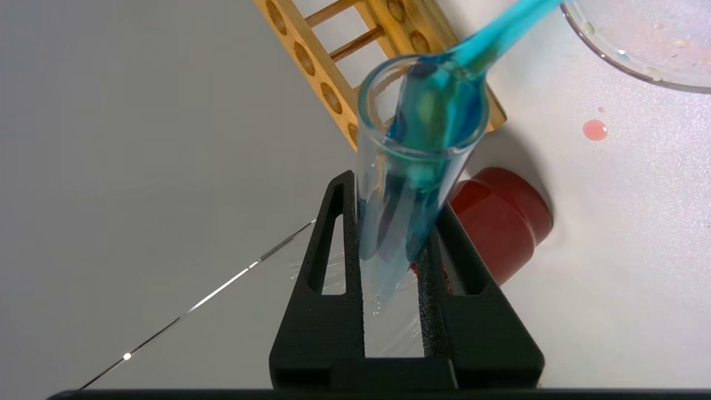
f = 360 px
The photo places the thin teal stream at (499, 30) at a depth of 8 inches.
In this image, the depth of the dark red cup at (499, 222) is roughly 10 inches.
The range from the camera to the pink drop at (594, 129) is 7 inches.
